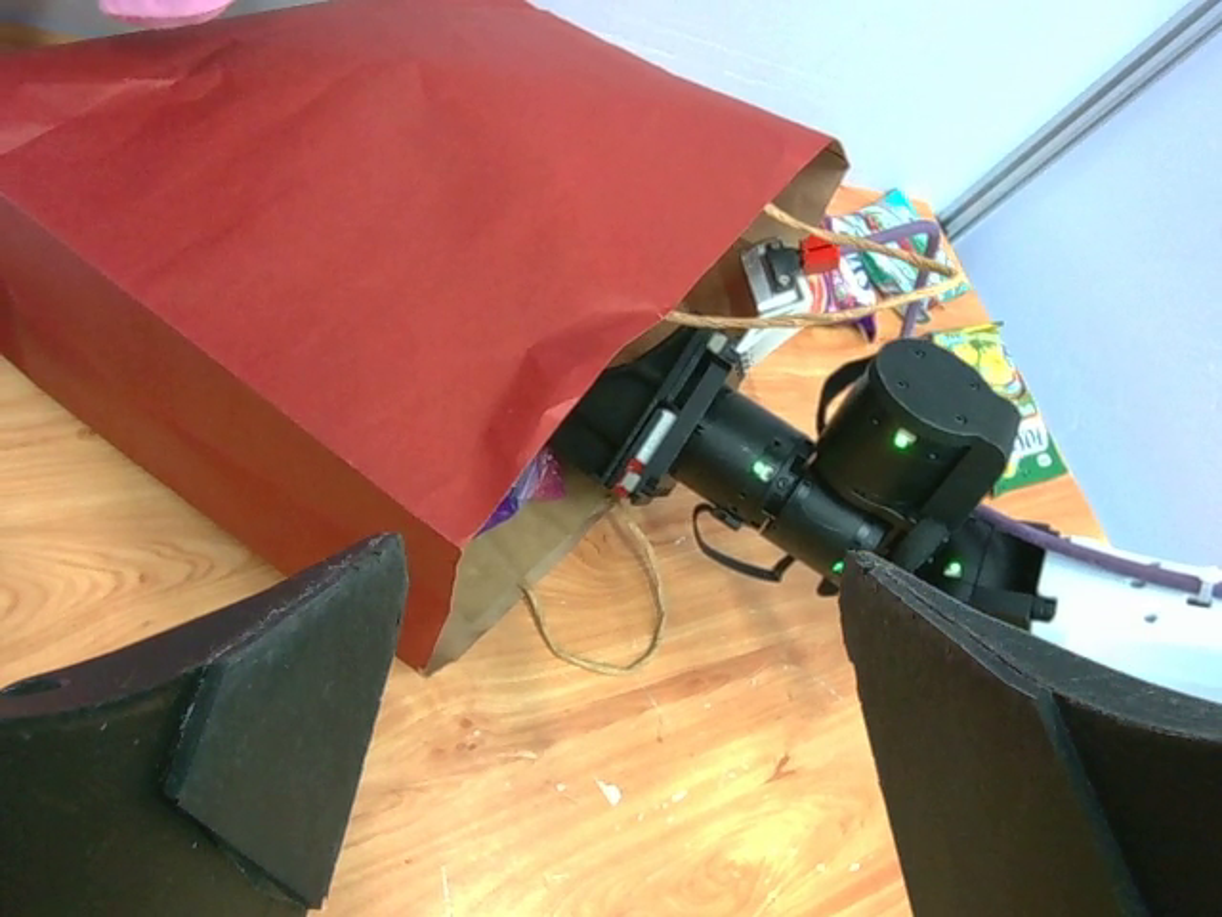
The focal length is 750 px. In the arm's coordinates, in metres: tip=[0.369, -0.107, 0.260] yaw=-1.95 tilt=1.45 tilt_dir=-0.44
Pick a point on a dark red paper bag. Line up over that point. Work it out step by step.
Dark red paper bag: at (329, 249)
Where the gripper would land: (369, 761)
Offset right in the image ~ -0.074 m
Offset up in the image ~ 0.137 m
Image right, in the arm's axes = (cos(yaw), sin(yaw)) = (cos(-1.95), sin(-1.95)) = (-0.370, -0.929)
Image up, in the arm's axes = (-sin(yaw), cos(yaw)) = (0.929, -0.370)
Move = offset right * image right + offset up * image up = -0.074 * (-0.370, -0.929) + 0.137 * (0.929, -0.370) = (0.155, 0.018) m
Goal = tip + move = (0.369, -0.107) + (0.155, 0.018) = (0.524, -0.089) m
Distance to move = sqrt(0.155**2 + 0.018**2) = 0.156 m
Lined up to begin with (within 0.02 m)? 0.156 >= 0.02, so no
